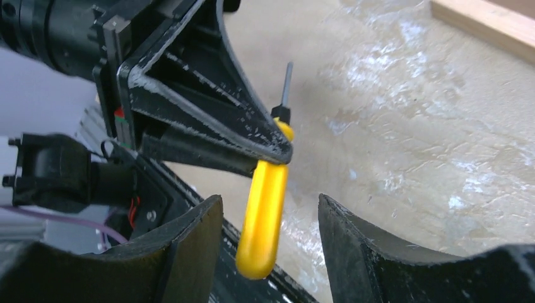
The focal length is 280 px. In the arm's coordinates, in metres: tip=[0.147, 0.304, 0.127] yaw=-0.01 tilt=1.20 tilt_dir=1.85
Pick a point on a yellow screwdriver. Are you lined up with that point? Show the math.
Yellow screwdriver: at (264, 208)
Going straight down, the gripper lands at: (269, 203)
Error right in the image ≈ 0.011 m
Error up in the image ≈ -0.005 m
Image right, in the arm's axes = (cos(yaw), sin(yaw)) = (cos(-0.01), sin(-0.01)) = (1.000, -0.010)
Image up, in the arm's axes = (-sin(yaw), cos(yaw)) = (0.010, 1.000)
Move = error right * image right + error up * image up = 0.011 * (1.000, -0.010) + (-0.005) * (0.010, 1.000) = (0.011, -0.005) m
New position = tip + move = (0.147, 0.304) + (0.011, -0.005) = (0.158, 0.299) m
Length of the move = sqrt(0.011^2 + (-0.005)^2) = 0.012 m
Lined up (within 0.02 m)? 0.012 < 0.02, so yes
